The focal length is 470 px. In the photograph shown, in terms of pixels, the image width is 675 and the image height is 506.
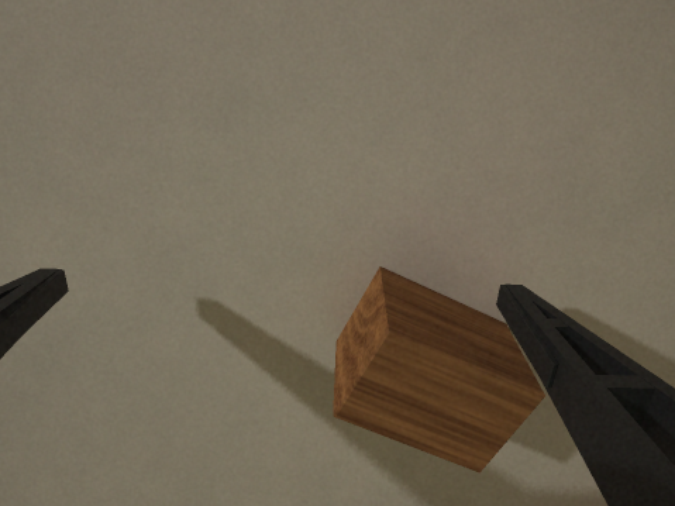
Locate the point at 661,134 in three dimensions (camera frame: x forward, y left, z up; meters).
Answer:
(0.124, -0.086, 0.031)

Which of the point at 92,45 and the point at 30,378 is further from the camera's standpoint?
the point at 30,378

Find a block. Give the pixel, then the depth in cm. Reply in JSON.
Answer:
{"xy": [431, 372], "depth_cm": 11.5}

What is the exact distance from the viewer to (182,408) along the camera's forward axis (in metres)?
0.166

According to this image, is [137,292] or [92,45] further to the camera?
[137,292]

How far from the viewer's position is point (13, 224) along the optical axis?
13.9 cm

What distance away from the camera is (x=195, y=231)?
13.8cm

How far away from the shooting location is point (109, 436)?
6.77 inches

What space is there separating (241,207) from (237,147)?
0.056 feet

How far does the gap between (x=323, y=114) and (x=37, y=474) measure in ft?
0.565

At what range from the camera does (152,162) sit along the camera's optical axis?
0.130 meters

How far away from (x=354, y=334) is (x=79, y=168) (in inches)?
3.51

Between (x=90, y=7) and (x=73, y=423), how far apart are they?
0.447ft

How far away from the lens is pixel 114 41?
118mm

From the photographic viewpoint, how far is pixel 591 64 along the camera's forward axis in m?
0.117

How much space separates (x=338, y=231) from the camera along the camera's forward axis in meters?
0.137

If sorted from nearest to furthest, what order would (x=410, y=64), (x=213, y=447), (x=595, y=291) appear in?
(x=410, y=64), (x=595, y=291), (x=213, y=447)

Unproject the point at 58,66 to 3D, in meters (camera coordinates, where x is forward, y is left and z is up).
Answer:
(0.121, 0.071, 0.047)
